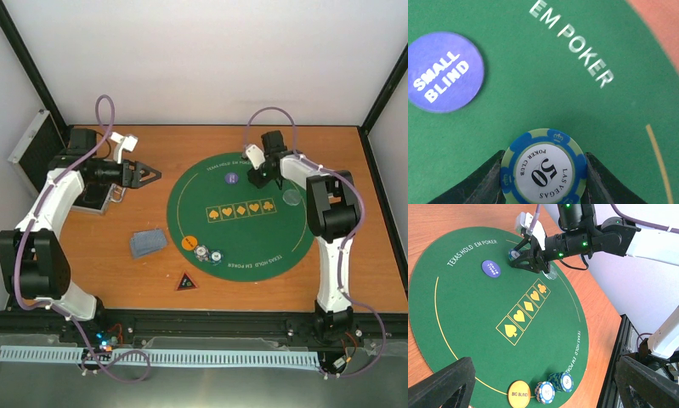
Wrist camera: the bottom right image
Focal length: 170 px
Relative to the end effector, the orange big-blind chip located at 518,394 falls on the left.
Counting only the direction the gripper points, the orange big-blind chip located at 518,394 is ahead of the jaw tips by 14.0 centimetres.
